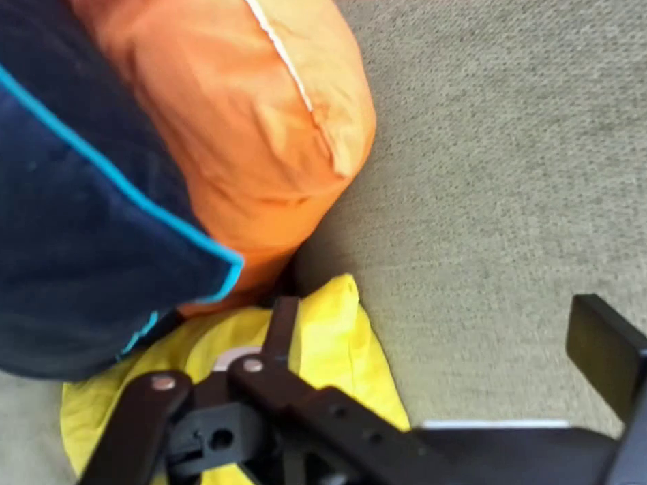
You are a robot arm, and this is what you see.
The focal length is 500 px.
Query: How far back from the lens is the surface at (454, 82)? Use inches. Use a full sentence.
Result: The surface at (454, 82) lies at roughly 11.6 in from the camera.
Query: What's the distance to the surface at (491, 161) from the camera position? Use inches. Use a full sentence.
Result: The surface at (491, 161) has a depth from the camera of 11.3 in.
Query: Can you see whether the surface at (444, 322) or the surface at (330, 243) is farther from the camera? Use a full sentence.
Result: In terms of distance to the camera, between the surface at (444, 322) and the surface at (330, 243) the larger belongs to the surface at (330, 243).
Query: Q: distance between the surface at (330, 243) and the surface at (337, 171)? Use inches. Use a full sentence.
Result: The Euclidean distance from the surface at (330, 243) to the surface at (337, 171) measures 5.8 in.
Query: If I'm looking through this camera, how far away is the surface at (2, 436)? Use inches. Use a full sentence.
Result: The surface at (2, 436) is at a depth of 20.6 in.
